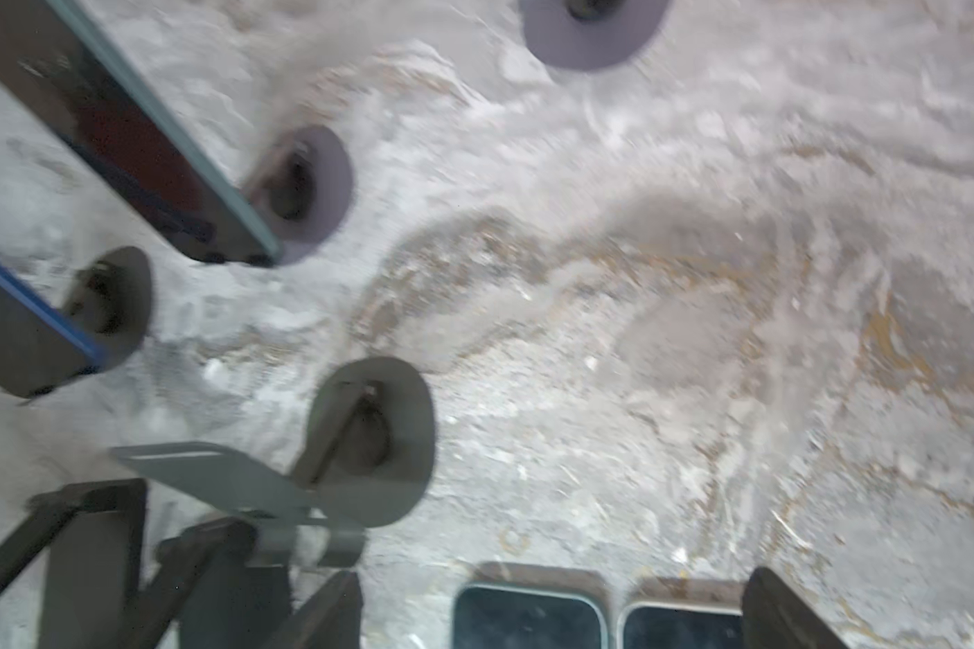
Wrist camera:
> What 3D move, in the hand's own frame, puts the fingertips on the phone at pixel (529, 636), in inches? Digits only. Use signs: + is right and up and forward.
-0.5, -4.3, 2.4
